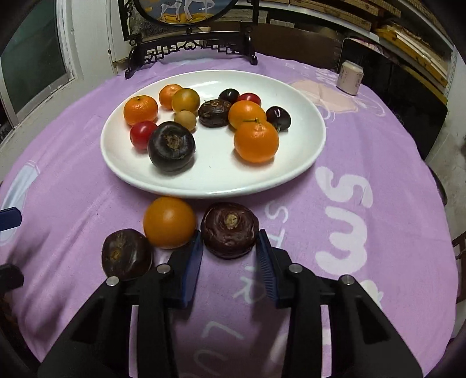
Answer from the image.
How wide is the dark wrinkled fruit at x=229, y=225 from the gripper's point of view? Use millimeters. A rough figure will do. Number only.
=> 37
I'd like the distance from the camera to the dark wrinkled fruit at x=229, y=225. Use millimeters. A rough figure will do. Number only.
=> 115
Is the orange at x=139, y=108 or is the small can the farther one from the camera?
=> small can
